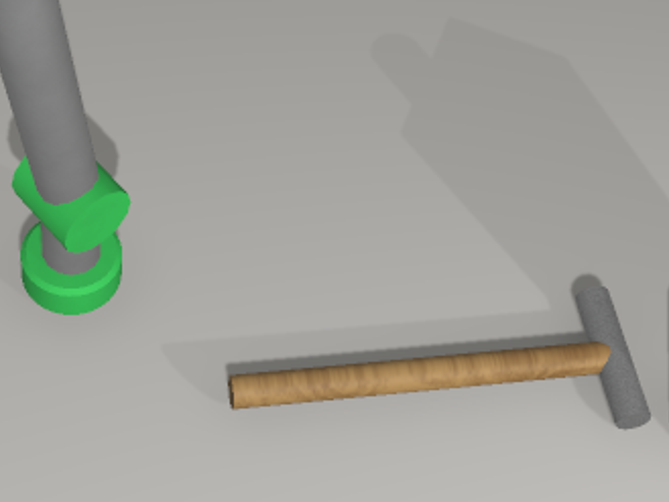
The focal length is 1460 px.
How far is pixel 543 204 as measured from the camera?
3.990ft

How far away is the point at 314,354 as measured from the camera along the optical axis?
43.54 inches

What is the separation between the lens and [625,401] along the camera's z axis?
1.094 m

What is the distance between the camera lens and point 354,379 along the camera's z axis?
3.514ft

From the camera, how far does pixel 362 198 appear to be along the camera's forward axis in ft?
3.915

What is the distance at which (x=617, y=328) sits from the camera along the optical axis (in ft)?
3.701

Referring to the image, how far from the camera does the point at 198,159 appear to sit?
3.909 ft

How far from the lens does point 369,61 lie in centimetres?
127.6
